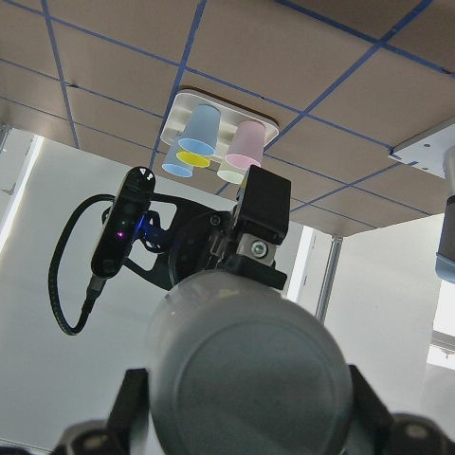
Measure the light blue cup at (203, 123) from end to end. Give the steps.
Actual span ~ 10.0 cm
Opposite edges: (194, 153), (210, 105)
Span in pixels = sqrt((210 - 194)**2 + (153 - 105)**2) = 51 px
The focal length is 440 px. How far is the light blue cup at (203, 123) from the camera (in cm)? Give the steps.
Depth = focal length * actual span / span in pixels = 440 * 10.0 / 51 = 86.3 cm
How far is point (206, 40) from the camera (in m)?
0.683
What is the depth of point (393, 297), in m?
2.740
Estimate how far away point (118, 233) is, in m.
0.322
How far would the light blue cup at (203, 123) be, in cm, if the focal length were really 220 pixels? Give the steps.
Depth = focal length * actual span / span in pixels = 220 * 10.0 / 51 = 43.1 cm
